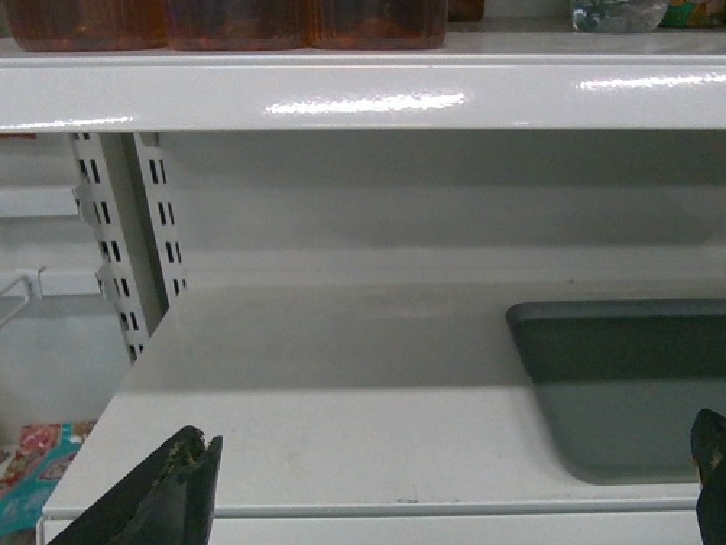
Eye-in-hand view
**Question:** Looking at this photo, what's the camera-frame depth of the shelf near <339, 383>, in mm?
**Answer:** Roughly 527 mm from the viewpoint.

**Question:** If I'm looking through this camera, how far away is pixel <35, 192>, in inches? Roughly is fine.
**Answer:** About 25 in from the camera.

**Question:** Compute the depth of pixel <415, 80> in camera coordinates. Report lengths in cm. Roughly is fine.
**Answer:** Looks like 25 cm.

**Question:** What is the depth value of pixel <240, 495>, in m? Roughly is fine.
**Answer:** Pixel <240, 495> sits about 0.41 m away.

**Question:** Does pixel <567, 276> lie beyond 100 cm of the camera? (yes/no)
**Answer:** No

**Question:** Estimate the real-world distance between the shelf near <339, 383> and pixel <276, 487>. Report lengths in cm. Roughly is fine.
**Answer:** It comes to 13 cm.

